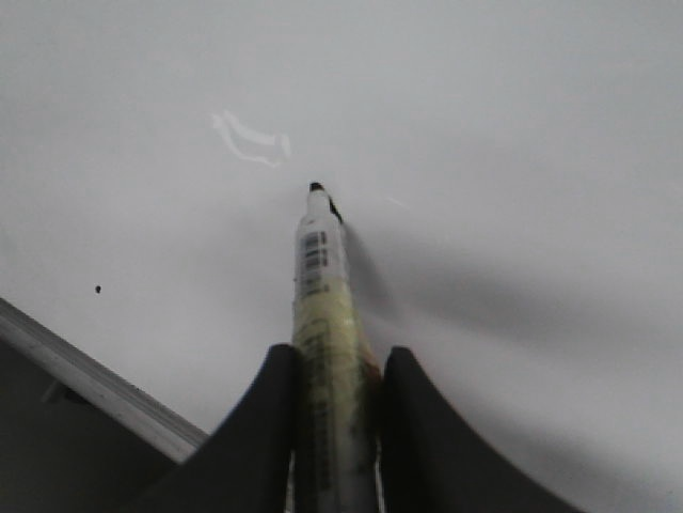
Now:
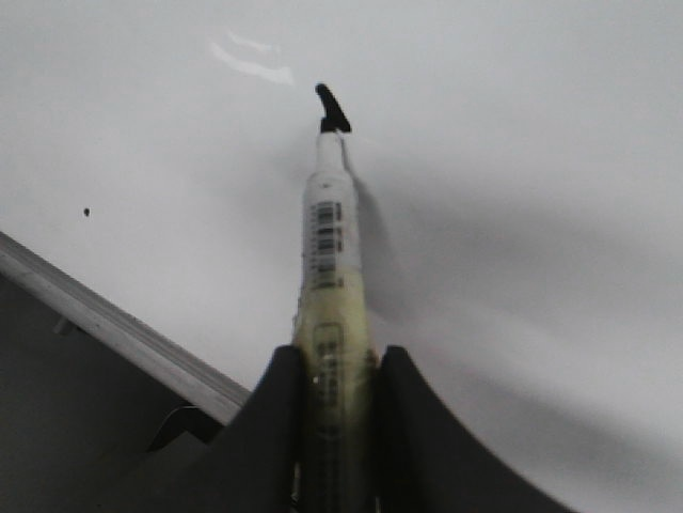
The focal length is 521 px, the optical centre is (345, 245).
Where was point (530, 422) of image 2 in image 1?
hidden
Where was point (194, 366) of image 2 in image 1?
[193, 435]
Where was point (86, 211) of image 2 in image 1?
[98, 288]
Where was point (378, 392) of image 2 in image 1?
on the gripper
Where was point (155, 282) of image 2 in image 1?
[159, 354]
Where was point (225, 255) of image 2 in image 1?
[227, 330]
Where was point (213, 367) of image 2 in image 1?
hidden
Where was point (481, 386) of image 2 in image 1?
hidden
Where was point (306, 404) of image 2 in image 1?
on the gripper
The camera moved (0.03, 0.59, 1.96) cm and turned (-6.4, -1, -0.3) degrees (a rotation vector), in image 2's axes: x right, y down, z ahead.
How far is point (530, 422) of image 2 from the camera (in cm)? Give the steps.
Match in image 1: hidden, so can't triangulate
Depth by eye ≈ 16.0 cm
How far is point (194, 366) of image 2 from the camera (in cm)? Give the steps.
Match in image 1: (193, 435)
Lens distortion: small
With the camera's turn undone = (193, 435) rotated by (6.4, 1, 0.3) degrees = (207, 370)
Shift in x = 207 - 194 = 13 px
Pixels from centre = 207 - 345 = -138 px
Depth = (focal length × move right - pixels from centre × move ahead) / shift = (521 × 0.03 - (-138) × 1.96) / 13 = (15.63 - (-270.48)) / 13 = 286.11 / 13 = 22.0 cm
